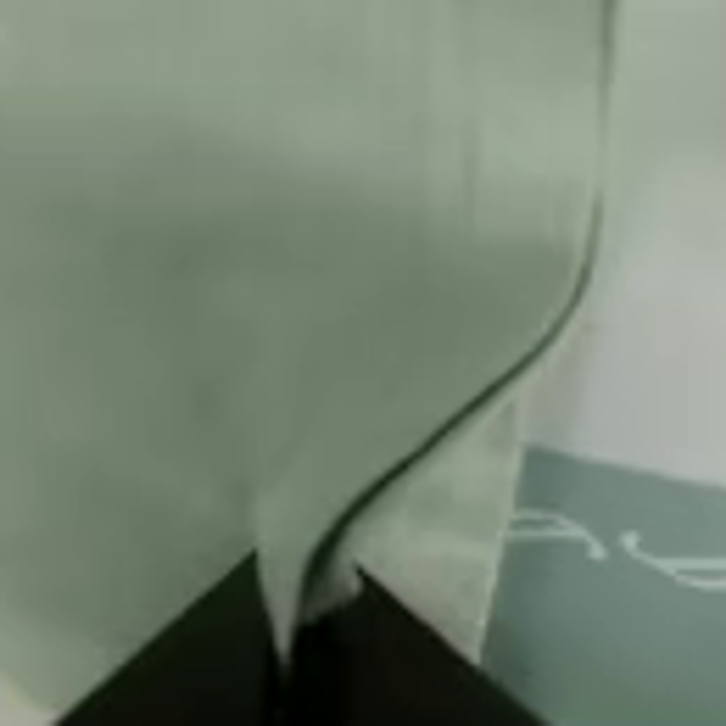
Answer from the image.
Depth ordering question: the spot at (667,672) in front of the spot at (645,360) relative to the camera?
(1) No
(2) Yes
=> (1)
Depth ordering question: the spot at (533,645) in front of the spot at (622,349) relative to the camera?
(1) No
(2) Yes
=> (1)
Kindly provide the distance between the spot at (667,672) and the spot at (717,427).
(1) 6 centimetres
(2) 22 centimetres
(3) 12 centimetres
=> (1)
